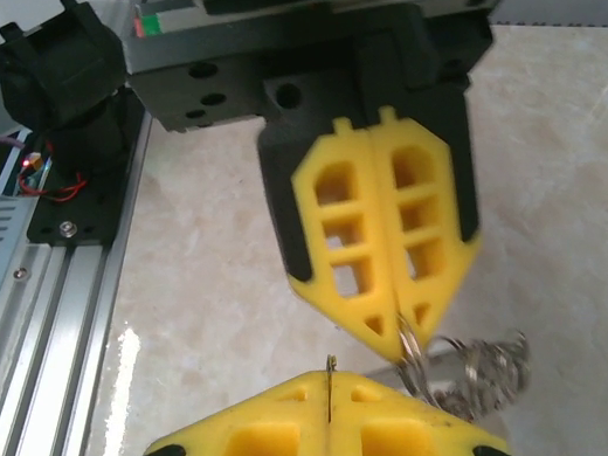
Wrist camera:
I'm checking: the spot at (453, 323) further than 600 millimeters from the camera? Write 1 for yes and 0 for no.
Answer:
0
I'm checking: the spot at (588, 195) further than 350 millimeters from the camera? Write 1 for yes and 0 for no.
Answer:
1
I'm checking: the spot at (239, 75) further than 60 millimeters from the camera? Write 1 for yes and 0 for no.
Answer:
1
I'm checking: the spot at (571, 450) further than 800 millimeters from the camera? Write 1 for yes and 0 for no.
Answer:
0
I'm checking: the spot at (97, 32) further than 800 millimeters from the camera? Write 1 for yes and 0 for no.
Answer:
0
